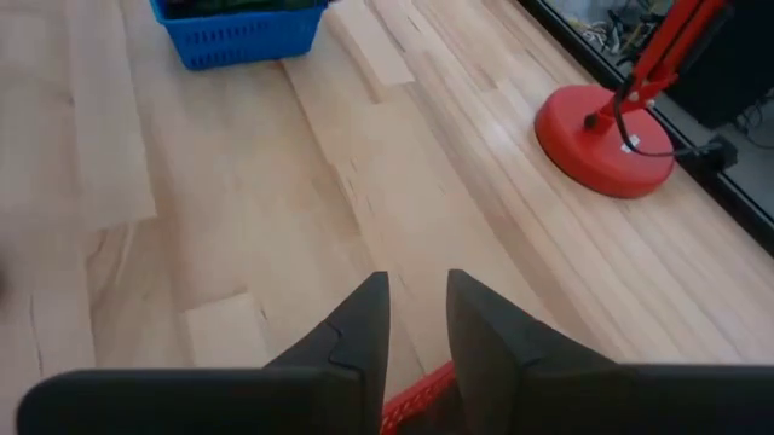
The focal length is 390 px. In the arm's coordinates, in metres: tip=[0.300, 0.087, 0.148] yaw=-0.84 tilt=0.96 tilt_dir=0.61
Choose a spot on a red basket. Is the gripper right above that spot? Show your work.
Red basket: pixel (415, 399)
Spot straight below the gripper: (357, 393)
Gap right in the picture ≈ 0.025 m
Gap up in the picture ≈ -0.011 m
Picture right, in the arm's axes = (cos(yaw), sin(yaw)) = (cos(-0.84), sin(-0.84)) = (0.667, -0.745)
Picture up, in the arm's axes = (-sin(yaw), cos(yaw)) = (0.745, 0.667)
Move = gap right · picture right + gap up · picture up = 0.025 · (0.667, -0.745) + (-0.011) · (0.745, 0.667) = (0.008, -0.026) m
Goal = tip + move = (0.300, 0.087) + (0.008, -0.026) = (0.308, 0.061) m
Length of the move = √(0.008² + (-0.026)²) = 0.027 m
Lined up (within 0.02 m)? 0.027 ≥ 0.02, so no
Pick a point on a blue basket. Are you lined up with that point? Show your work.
Blue basket: pixel (248, 36)
Spot straight below the gripper: (357, 393)
Gap right in the picture ≈ -0.117 m
Gap up in the picture ≈ 0.296 m
Picture right, in the arm's axes = (cos(yaw), sin(yaw)) = (cos(-0.84), sin(-0.84)) = (0.667, -0.745)
Picture up, in the arm's axes = (-sin(yaw), cos(yaw)) = (0.745, 0.667)
Move = gap right · picture right + gap up · picture up = -0.117 · (0.667, -0.745) + 0.296 · (0.745, 0.667) = (0.142, 0.285) m
Goal = tip + move = (0.300, 0.087) + (0.142, 0.285) = (0.442, 0.372) m
Length of the move = √(0.142² + 0.285²) = 0.318 m
Lined up (within 0.02 m)? 0.318 ≥ 0.02, so no
